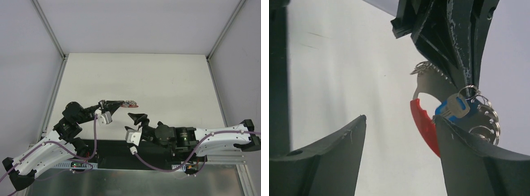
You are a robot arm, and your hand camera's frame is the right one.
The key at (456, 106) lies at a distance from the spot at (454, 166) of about 9.1 centimetres.
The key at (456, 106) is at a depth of 18.1 centimetres.
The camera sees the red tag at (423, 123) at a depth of 23.6 centimetres.
